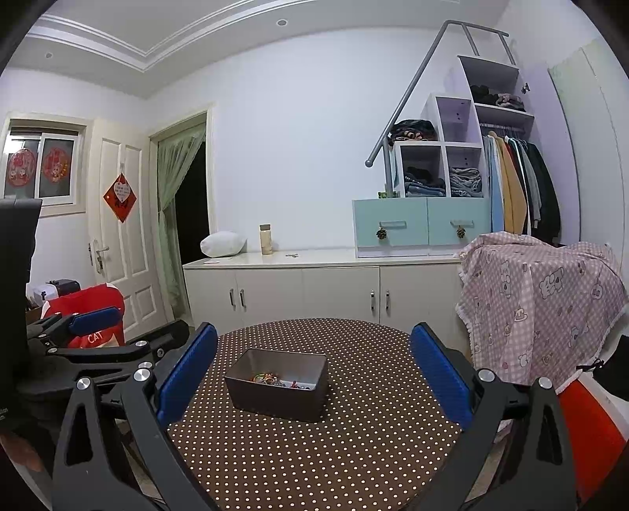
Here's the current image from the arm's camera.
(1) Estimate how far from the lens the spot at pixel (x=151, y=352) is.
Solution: Roughly 0.102 metres.
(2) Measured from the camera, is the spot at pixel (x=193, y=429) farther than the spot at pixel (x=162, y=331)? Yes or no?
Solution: Yes.
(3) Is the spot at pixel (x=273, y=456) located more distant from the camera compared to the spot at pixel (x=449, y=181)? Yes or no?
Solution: No.
